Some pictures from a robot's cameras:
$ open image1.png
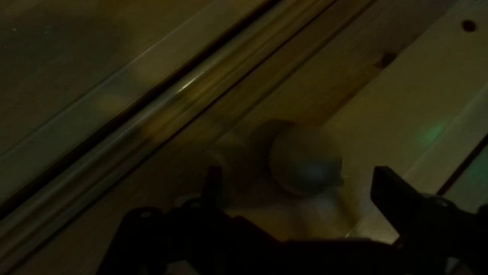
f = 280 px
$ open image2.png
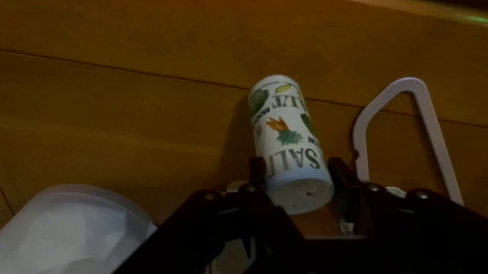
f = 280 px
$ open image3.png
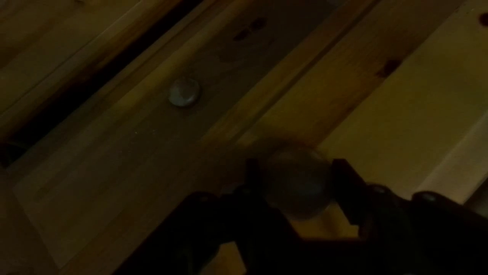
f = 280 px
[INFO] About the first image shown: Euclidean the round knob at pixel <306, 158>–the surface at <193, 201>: 7.5 cm
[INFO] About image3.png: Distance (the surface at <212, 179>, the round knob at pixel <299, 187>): 6.1 cm
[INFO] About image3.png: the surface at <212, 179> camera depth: 19.5 cm
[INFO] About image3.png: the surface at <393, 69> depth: 21.0 cm
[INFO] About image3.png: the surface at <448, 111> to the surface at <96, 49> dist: 43.2 cm
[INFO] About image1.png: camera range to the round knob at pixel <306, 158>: 16.2 cm
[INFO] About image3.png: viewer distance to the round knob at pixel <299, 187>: 16.9 cm
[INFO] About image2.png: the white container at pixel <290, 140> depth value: 16.4 cm
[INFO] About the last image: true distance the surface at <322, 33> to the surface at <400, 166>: 11.7 cm
